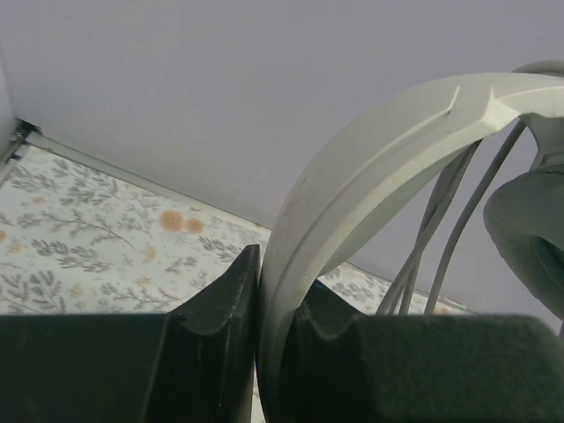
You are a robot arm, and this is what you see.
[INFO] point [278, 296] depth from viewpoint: 9.0 cm
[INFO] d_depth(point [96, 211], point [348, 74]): 13.0 cm
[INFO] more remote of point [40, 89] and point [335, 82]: Point [40, 89]
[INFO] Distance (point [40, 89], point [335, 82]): 40.6 cm
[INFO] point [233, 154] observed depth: 53.8 cm
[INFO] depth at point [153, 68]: 42.8 cm
